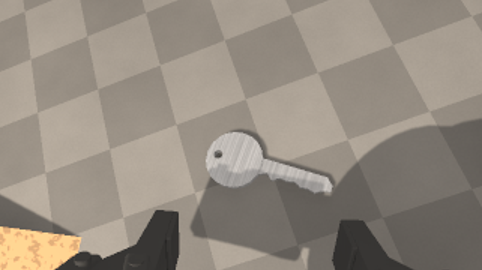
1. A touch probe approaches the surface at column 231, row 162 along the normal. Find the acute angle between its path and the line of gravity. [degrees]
Approximately 0 deg.
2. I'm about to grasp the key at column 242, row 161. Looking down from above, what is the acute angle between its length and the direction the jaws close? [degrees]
Approximately 9 deg.
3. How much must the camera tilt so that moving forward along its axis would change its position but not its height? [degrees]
Approximately 67 deg.
